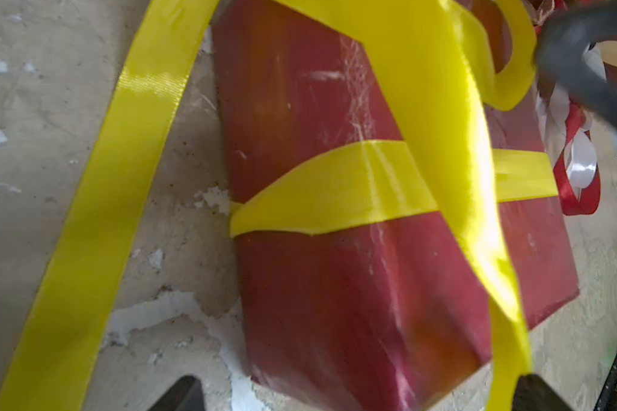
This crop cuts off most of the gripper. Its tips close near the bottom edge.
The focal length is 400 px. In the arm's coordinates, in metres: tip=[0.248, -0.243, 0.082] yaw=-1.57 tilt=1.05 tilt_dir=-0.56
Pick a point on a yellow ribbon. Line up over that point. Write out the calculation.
Yellow ribbon: pixel (33, 410)
Where the gripper would land: (361, 398)
Offset right in the picture: about -0.054 m
Offset up in the picture: about -0.005 m
Picture right, in the arm's axes = (cos(yaw), sin(yaw)) = (cos(-1.57), sin(-1.57)) = (0.001, -1.000)
Picture up, in the arm's axes = (-sin(yaw), cos(yaw)) = (1.000, 0.001)
Move = offset right * picture right + offset up * picture up = -0.054 * (0.001, -1.000) + (-0.005) * (1.000, 0.001) = (-0.005, 0.054) m
Goal = tip + move = (0.248, -0.243) + (-0.005, 0.054) = (0.243, -0.189) m
Length of the move = sqrt((-0.005)^2 + 0.054^2) = 0.054 m
Lined up before moving (within 0.02 m)? 0.054 >= 0.02, so no
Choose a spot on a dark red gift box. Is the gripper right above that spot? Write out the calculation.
Dark red gift box: pixel (365, 303)
Where the gripper would land: (361, 398)
Offset right in the picture: about -0.001 m
Offset up in the picture: about 0.020 m
Picture right, in the arm's axes = (cos(yaw), sin(yaw)) = (cos(-1.57), sin(-1.57)) = (0.001, -1.000)
Picture up, in the arm's axes = (-sin(yaw), cos(yaw)) = (1.000, 0.001)
Move = offset right * picture right + offset up * picture up = -0.001 * (0.001, -1.000) + 0.020 * (1.000, 0.001) = (0.020, 0.001) m
Goal = tip + move = (0.248, -0.243) + (0.020, 0.001) = (0.268, -0.242) m
Length of the move = sqrt(0.020^2 + 0.001^2) = 0.02002 m
Lined up (within 0.02 m)? 0.02002 >= 0.02, so no
